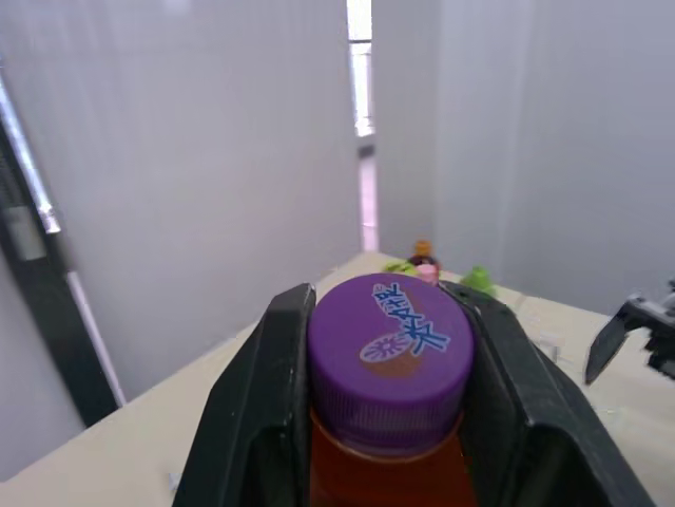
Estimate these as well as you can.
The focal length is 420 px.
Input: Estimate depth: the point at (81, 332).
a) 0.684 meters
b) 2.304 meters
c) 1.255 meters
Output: a
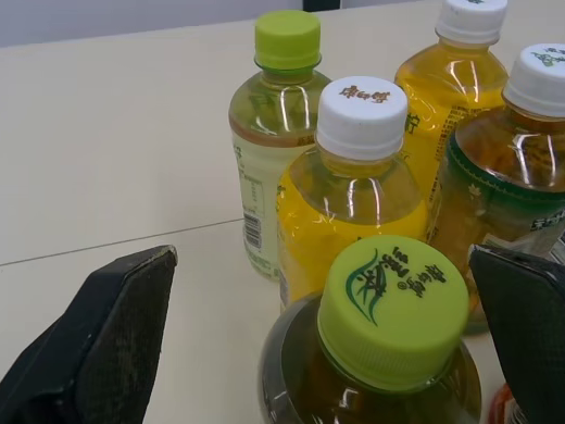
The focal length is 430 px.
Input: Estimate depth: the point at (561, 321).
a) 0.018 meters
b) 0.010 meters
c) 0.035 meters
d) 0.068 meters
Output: d
